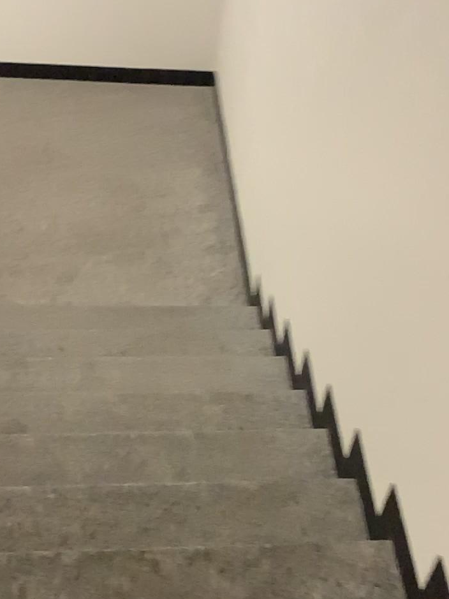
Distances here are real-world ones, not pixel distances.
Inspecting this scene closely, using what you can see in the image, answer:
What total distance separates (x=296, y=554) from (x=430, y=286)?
77 cm

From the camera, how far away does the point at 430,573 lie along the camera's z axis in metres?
2.24

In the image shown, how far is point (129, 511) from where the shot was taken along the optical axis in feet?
8.73

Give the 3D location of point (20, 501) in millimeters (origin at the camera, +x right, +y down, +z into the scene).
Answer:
(-541, 534, 2680)

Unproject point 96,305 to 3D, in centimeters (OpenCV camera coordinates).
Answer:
(-53, 3, 424)

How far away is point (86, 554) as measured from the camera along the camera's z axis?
245 cm

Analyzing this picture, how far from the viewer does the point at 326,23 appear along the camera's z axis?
318 centimetres

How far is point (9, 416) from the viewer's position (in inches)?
125

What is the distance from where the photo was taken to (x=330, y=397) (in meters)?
3.14

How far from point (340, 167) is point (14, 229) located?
2.32 m

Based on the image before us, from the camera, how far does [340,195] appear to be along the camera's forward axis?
118 inches

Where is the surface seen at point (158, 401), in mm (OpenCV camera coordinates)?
(-215, 332, 3324)

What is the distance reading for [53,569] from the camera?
7.83ft

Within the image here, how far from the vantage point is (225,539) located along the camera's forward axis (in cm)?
256
